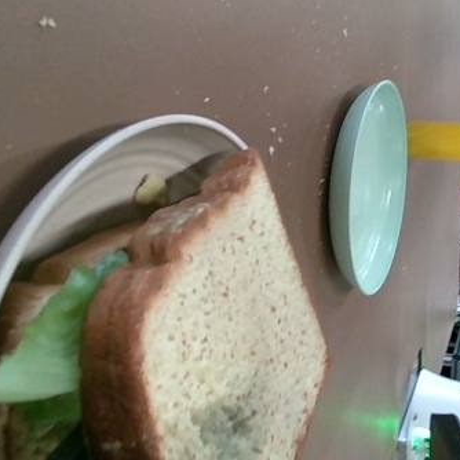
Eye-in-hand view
Q: how far is the green lettuce leaf @ (50,335) off the gripper line vertically in the hand cam
Reply in plain English.
A: 3.3cm up in the wrist view.
Q: How much should the claw move across and up or down to aim at the brown top slice @ (214,356)? Reply in plain English.
A: 1.8cm left and 2.2cm up, roughly.
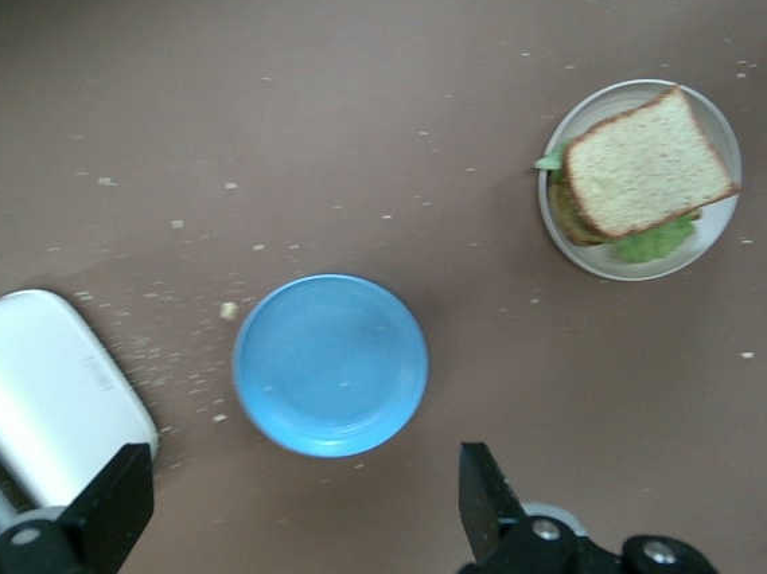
Q: how far is the sandwich @ (645,171) off the gripper line vertically in the hand cam
Reply in plain English.
A: 11.2cm up in the wrist view.
